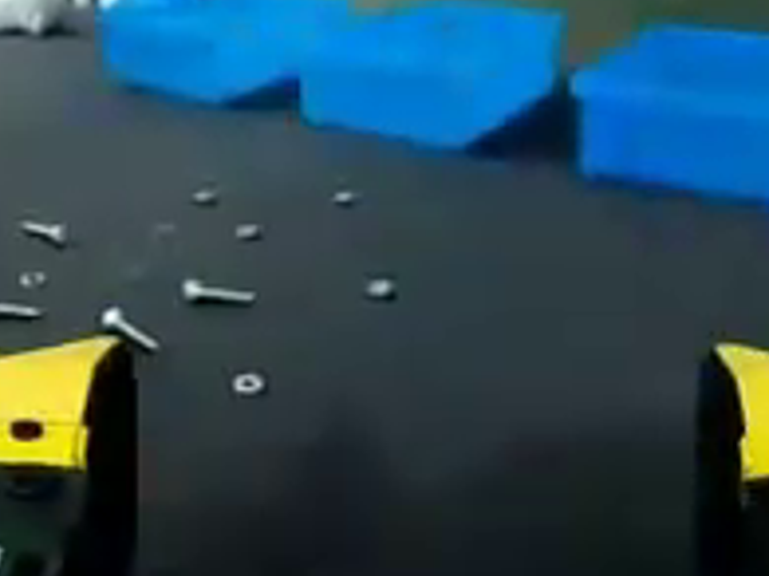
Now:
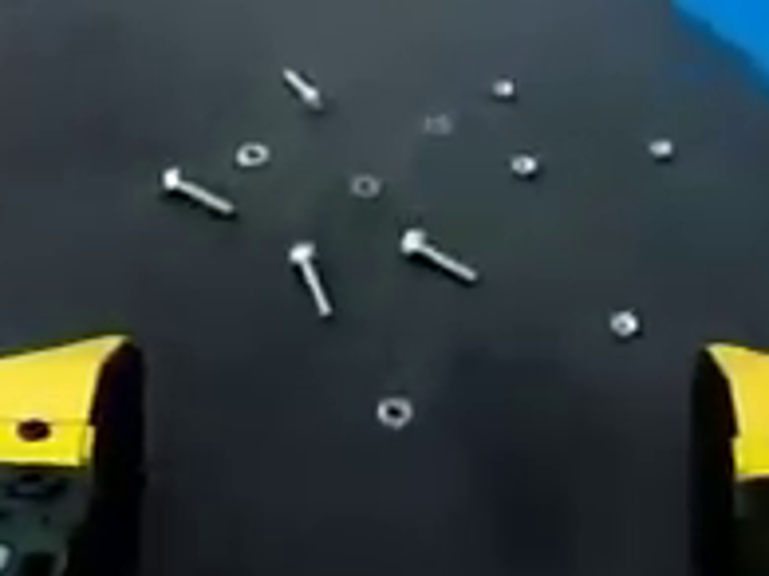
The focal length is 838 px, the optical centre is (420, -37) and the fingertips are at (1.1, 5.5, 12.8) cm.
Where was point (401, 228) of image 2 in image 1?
[179, 285]
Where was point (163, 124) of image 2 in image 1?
out of view
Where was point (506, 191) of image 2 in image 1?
[242, 249]
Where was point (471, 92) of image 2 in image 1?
[180, 204]
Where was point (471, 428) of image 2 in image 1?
[309, 376]
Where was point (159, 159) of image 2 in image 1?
out of view
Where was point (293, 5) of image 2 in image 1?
[8, 185]
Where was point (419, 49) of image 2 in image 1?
[125, 190]
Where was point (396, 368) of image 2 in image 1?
[229, 359]
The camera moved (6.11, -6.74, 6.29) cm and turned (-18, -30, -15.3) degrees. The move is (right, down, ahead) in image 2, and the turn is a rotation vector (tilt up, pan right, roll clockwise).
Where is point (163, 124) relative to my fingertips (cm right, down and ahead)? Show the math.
Match in image 1: out of view, so can't triangulate
Depth by eye ≈ 29.1 cm
Right of the camera ≈ -9.4 cm
Down from the camera ≈ 5.9 cm
Offset = (right, down, depth) − fingertips = (-9.4, 5.9, 29.1) − (1.1, 5.5, 12.8) = (-10.5, 0.4, 16.3) cm
Would the fingertips close on that exact spot? no
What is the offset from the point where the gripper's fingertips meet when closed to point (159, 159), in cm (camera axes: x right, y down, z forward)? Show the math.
Match in image 1: out of view, so can't triangulate
Depth by eye ≈ 27.3 cm
Right of the camera ≈ -9.0 cm
Down from the camera ≈ 6.8 cm
Offset = (right, down, depth) − fingertips = (-9.0, 6.8, 27.3) − (1.1, 5.5, 12.8) = (-10.1, 1.3, 14.5) cm
Would the fingertips close on that exact spot? no
